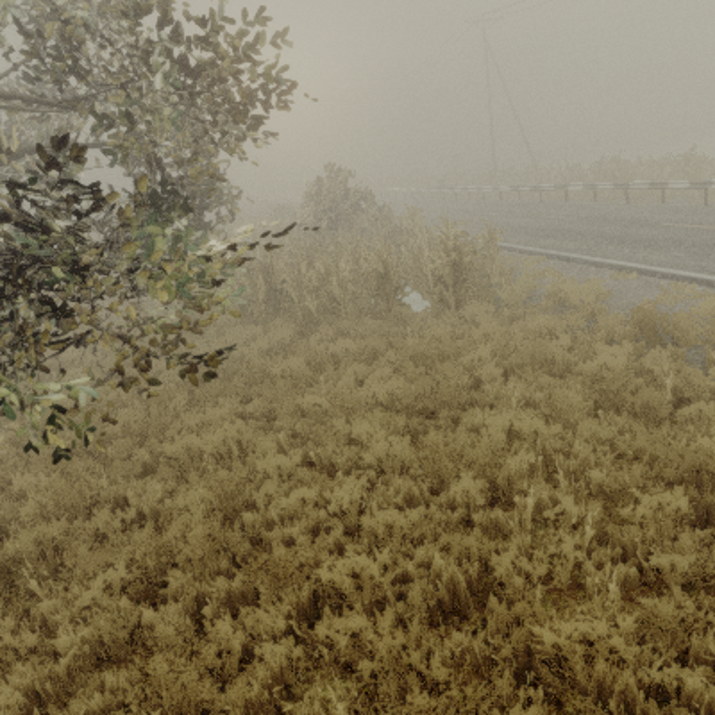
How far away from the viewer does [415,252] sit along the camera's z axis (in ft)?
51.9

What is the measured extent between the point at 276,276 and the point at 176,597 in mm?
10447

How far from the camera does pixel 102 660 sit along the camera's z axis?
206 inches

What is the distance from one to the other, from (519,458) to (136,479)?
17.1ft

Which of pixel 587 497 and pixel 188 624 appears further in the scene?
pixel 587 497

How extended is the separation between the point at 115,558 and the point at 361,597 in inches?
105

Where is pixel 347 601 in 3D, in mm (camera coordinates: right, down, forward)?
(-81, 2110, 5074)

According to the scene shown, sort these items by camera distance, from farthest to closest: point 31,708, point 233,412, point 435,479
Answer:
1. point 233,412
2. point 435,479
3. point 31,708

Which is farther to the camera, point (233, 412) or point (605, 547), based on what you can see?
point (233, 412)

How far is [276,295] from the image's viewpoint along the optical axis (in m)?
15.0

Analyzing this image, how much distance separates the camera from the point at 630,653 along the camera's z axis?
3.92 m

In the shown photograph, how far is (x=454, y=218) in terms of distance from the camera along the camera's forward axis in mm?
27043

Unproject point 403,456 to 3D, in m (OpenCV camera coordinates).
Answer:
(0.54, 1.14, 6.71)

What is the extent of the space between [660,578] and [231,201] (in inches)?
461

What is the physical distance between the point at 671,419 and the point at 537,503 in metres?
2.65

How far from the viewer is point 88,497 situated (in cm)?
710

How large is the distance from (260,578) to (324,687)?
1.04 metres

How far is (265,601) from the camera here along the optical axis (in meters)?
4.98

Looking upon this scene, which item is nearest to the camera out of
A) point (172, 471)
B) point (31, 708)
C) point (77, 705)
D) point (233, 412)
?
point (77, 705)

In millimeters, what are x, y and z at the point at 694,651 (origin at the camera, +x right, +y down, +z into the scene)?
(2308, 2002, 3957)

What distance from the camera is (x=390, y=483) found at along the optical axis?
6.56 m

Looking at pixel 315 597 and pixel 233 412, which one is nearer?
pixel 315 597

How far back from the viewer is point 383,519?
18.3 ft
